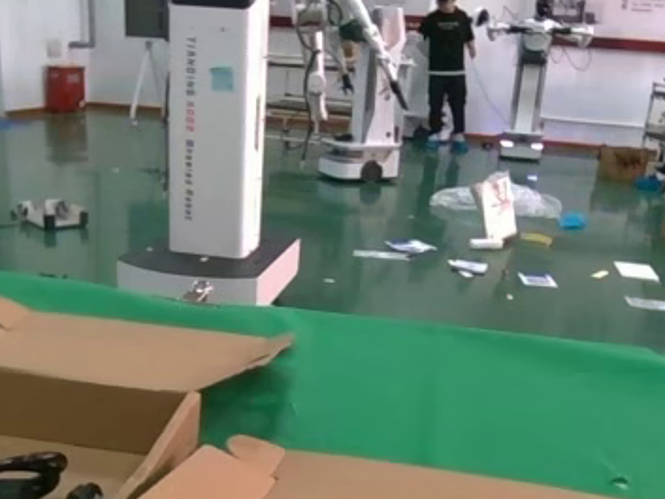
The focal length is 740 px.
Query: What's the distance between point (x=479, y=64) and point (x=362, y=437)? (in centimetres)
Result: 643.9 centimetres
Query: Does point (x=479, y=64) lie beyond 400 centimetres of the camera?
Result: yes
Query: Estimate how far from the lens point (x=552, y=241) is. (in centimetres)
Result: 434.8 centimetres
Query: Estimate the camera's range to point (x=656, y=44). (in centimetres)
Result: 644.3 centimetres
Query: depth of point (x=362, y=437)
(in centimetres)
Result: 54.0 centimetres
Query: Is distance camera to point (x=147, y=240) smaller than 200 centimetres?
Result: no
